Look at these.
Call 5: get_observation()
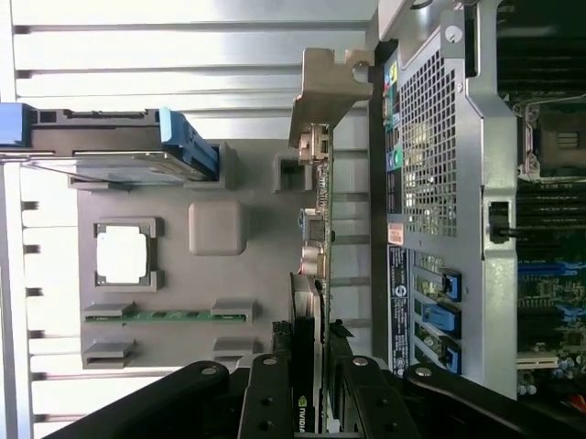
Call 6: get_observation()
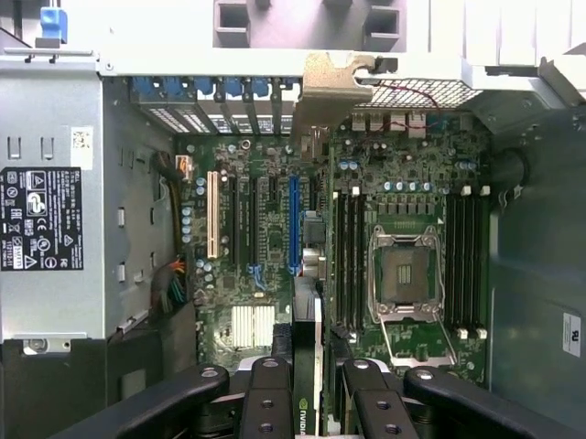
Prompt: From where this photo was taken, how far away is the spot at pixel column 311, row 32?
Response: The depth of the spot at pixel column 311, row 32 is 38.4 cm.

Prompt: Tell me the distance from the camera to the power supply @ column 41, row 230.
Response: The z-distance from the camera to the power supply @ column 41, row 230 is 22.1 cm.

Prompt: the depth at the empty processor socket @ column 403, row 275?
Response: The camera is separated from the empty processor socket @ column 403, row 275 by 37.6 cm.

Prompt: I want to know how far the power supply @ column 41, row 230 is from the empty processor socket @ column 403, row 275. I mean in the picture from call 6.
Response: The real-world distance between the power supply @ column 41, row 230 and the empty processor socket @ column 403, row 275 is approximately 31.7 cm.

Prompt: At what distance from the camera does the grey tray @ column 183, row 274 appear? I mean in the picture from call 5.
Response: The depth at the grey tray @ column 183, row 274 is 33.0 cm.

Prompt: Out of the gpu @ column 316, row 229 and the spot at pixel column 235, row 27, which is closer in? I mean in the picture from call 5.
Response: Comparing the gpu @ column 316, row 229 and the spot at pixel column 235, row 27, the smaller distance from the camera belongs to the gpu @ column 316, row 229.

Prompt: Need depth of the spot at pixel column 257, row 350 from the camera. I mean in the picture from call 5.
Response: The camera's distance to the spot at pixel column 257, row 350 comes out to 32.1 cm.

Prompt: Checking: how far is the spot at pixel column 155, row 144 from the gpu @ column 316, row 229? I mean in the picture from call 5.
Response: Between the spot at pixel column 155, row 144 and the gpu @ column 316, row 229, the distance is 9.2 cm.

